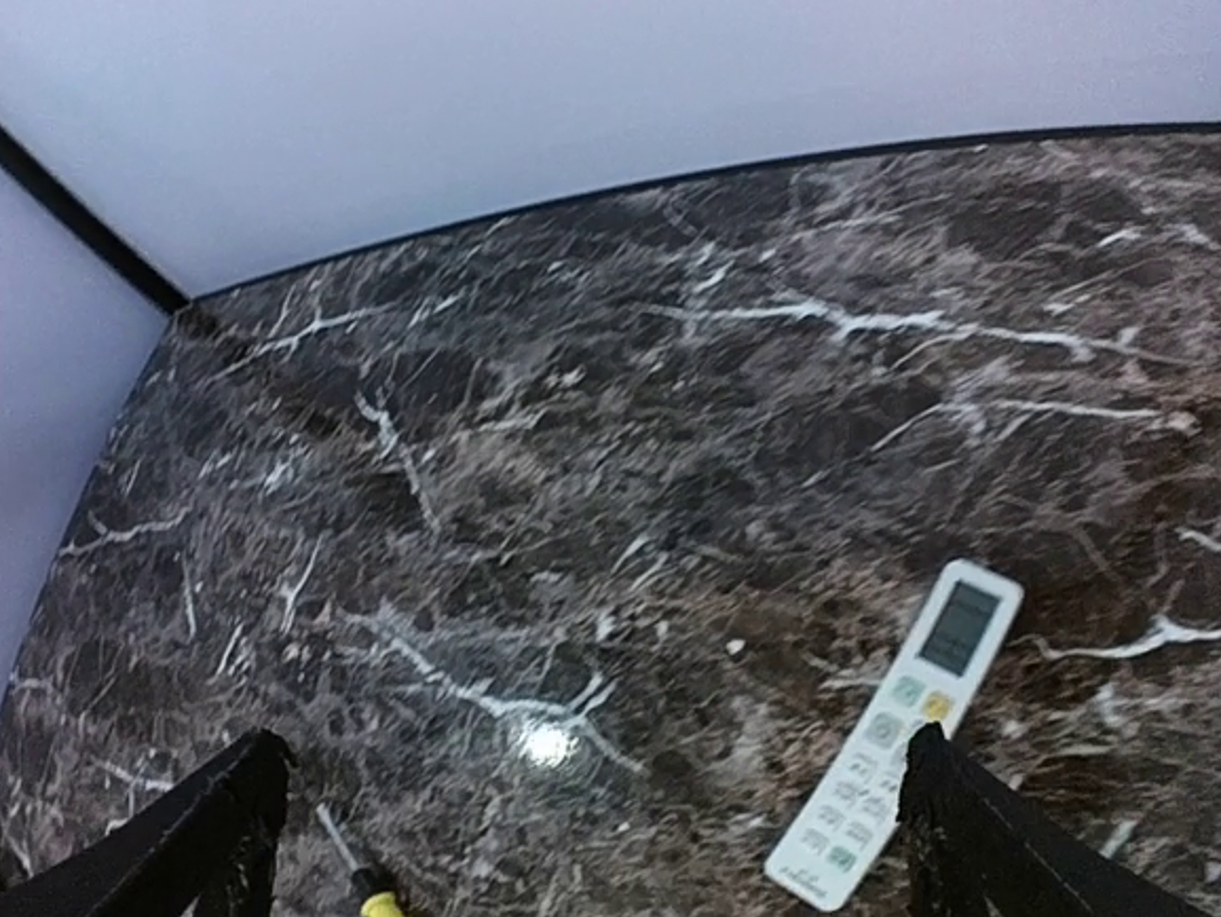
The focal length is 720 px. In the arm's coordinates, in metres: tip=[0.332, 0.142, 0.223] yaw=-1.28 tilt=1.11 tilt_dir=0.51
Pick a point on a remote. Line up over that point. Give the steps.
Remote: at (839, 831)
Going straight down, the gripper lands at: (809, 828)
Error right in the image ≈ 0.012 m
Error up in the image ≈ -0.002 m
Image right, in the arm's axes = (cos(yaw), sin(yaw)) = (cos(-1.28), sin(-1.28)) = (0.287, -0.958)
Image up, in the arm's axes = (-sin(yaw), cos(yaw)) = (0.958, 0.287)
Move = error right × image right + error up × image up = 0.012 × (0.287, -0.958) + (-0.002) × (0.958, 0.287) = (0.002, -0.012) m
Target = tip + move = (0.332, 0.142) + (0.002, -0.012) = (0.334, 0.130) m
Length of the move = √(0.002² + (-0.012)²) = 0.012 m
Already lined up (within 0.02 m)? 0.012 < 0.02, so yes
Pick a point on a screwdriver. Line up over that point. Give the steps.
Screwdriver: at (374, 886)
Going straight down, the gripper lands at: (809, 828)
Error right in the image ≈ -0.219 m
Error up in the image ≈ -0.026 m
Image right, in the arm's axes = (cos(yaw), sin(yaw)) = (cos(-1.28), sin(-1.28)) = (0.287, -0.958)
Image up, in the arm's axes = (-sin(yaw), cos(yaw)) = (0.958, 0.287)
Move = error right × image right + error up × image up = -0.219 × (0.287, -0.958) + (-0.026) × (0.958, 0.287) = (-0.088, 0.202) m
Target = tip + move = (0.332, 0.142) + (-0.088, 0.202) = (0.244, 0.344) m
Length of the move = √((-0.088)² + 0.202²) = 0.220 m
Already lined up (within 0.02 m)? 0.220 ≥ 0.02, so no
